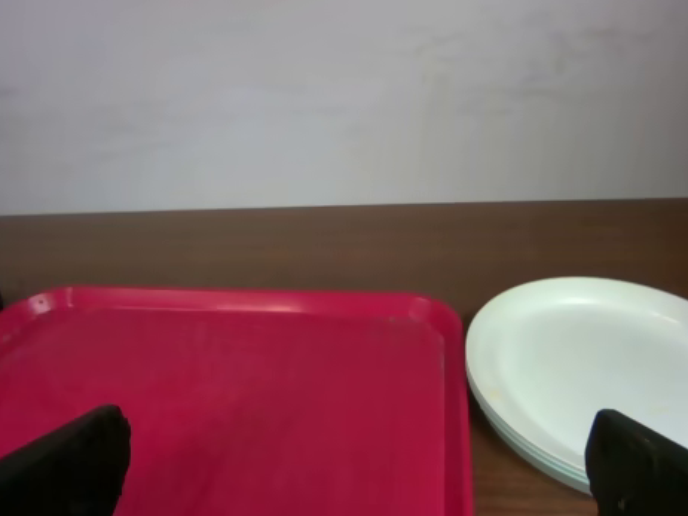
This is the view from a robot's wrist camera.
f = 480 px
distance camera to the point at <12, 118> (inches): 25.5
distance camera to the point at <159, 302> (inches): 18.0
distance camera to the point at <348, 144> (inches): 23.9
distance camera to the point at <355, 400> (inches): 13.1
